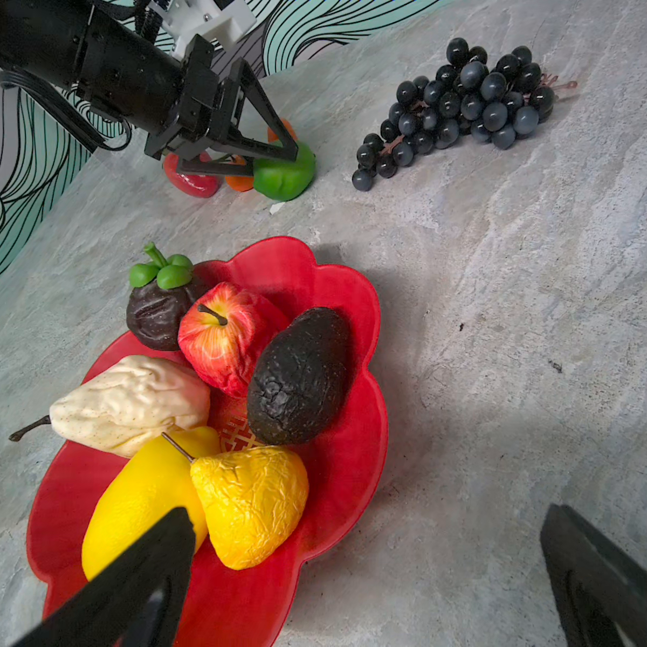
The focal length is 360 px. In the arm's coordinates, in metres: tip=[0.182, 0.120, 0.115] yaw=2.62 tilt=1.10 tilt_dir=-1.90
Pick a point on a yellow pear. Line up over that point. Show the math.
Yellow pear: pixel (253, 483)
Going straight down, the gripper lands at: (444, 553)
Gap right in the picture ≈ -0.083 m
Gap up in the picture ≈ 0.027 m
Picture right, in the arm's axes = (cos(yaw), sin(yaw)) = (cos(2.62), sin(2.62)) = (-0.867, 0.498)
Picture up, in the arm's axes = (-sin(yaw), cos(yaw)) = (-0.498, -0.867)
Move = gap right × picture right + gap up × picture up = -0.083 × (-0.867, 0.498) + 0.027 × (-0.498, -0.867) = (0.059, -0.065) m
Goal = tip + move = (0.182, 0.120) + (0.059, -0.065) = (0.241, 0.055) m
Length of the move = √(0.059² + (-0.065)²) = 0.088 m
Lined up before the move (within 0.02 m)? 0.088 ≥ 0.02, so no
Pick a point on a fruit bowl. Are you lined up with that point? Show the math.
Fruit bowl: pixel (239, 603)
Going straight down, the gripper lands at: (444, 553)
Gap right in the picture ≈ -0.096 m
Gap up in the picture ≈ -0.018 m
Picture right, in the arm's axes = (cos(yaw), sin(yaw)) = (cos(2.62), sin(2.62)) = (-0.867, 0.498)
Picture up, in the arm's axes = (-sin(yaw), cos(yaw)) = (-0.498, -0.867)
Move = gap right × picture right + gap up × picture up = -0.096 × (-0.867, 0.498) + (-0.018) × (-0.498, -0.867) = (0.092, -0.032) m
Goal = tip + move = (0.182, 0.120) + (0.092, -0.032) = (0.274, 0.088) m
Length of the move = √(0.092² + (-0.032)²) = 0.097 m
Lined up (within 0.02 m)? 0.097 ≥ 0.02, so no
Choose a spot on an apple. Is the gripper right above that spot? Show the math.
Apple: pixel (231, 322)
Going straight down, the gripper lands at: (444, 553)
Gap right in the picture ≈ -0.105 m
Gap up in the picture ≈ 0.114 m
Picture right, in the arm's axes = (cos(yaw), sin(yaw)) = (cos(2.62), sin(2.62)) = (-0.867, 0.498)
Picture up, in the arm's axes = (-sin(yaw), cos(yaw)) = (-0.498, -0.867)
Move = gap right × picture right + gap up × picture up = -0.105 × (-0.867, 0.498) + 0.114 × (-0.498, -0.867) = (0.034, -0.151) m
Goal = tip + move = (0.182, 0.120) + (0.034, -0.151) = (0.216, -0.031) m
Length of the move = √(0.034² + (-0.151)²) = 0.155 m
Lined up (within 0.02 m)? 0.155 ≥ 0.02, so no
